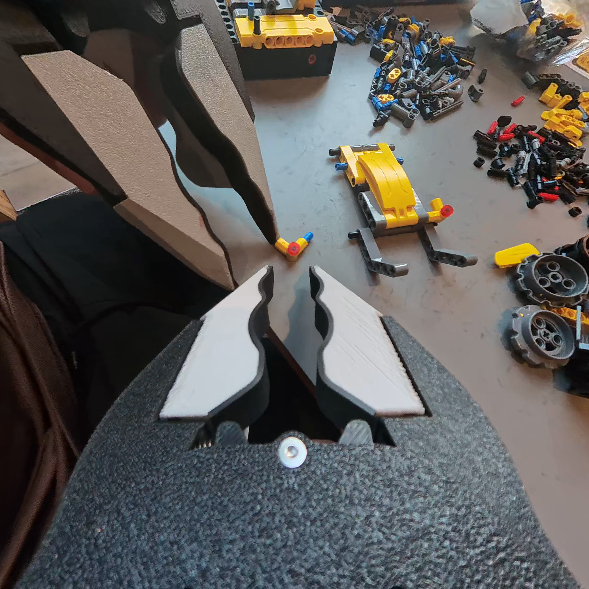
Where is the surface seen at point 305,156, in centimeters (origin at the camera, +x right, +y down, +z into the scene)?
(0.8, -10.7, 19.1)

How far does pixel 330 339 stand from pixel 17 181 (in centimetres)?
134.7

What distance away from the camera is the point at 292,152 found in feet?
0.626

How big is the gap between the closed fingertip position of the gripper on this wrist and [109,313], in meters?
0.188

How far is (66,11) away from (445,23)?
38.3 cm

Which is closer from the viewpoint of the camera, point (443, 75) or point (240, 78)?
point (240, 78)

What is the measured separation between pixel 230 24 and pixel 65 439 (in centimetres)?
31.6

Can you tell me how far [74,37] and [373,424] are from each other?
0.473ft

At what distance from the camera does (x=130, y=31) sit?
3.77 inches

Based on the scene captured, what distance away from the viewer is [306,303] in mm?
154

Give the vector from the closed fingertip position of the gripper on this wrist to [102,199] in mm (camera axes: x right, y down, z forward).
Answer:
(-226, -98, 138)

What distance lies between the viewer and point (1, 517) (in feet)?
0.406

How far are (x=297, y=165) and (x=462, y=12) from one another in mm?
319

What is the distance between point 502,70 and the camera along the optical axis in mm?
262

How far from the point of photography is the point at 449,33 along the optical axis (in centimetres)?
27.3

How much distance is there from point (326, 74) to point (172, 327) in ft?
0.895

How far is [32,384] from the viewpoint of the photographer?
0.151 metres

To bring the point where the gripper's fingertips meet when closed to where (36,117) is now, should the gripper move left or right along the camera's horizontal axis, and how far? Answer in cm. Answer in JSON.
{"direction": "left", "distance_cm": 7.4}

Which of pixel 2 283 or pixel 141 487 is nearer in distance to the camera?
pixel 141 487

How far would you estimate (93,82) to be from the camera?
3.13 inches

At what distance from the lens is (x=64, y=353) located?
0.653ft

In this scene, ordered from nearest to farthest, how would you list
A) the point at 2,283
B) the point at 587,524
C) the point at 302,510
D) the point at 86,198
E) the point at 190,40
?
1. the point at 302,510
2. the point at 190,40
3. the point at 587,524
4. the point at 2,283
5. the point at 86,198

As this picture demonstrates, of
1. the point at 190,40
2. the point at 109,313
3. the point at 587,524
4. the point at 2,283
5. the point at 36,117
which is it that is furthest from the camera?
the point at 109,313

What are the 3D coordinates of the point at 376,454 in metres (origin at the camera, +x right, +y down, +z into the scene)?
(0.017, 0.033, 0.051)

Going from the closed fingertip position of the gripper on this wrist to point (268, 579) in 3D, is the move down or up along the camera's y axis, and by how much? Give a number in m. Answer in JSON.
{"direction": "down", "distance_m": 0.057}

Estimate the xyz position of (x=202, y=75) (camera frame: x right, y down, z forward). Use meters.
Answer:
(-0.039, -0.094, 0.106)
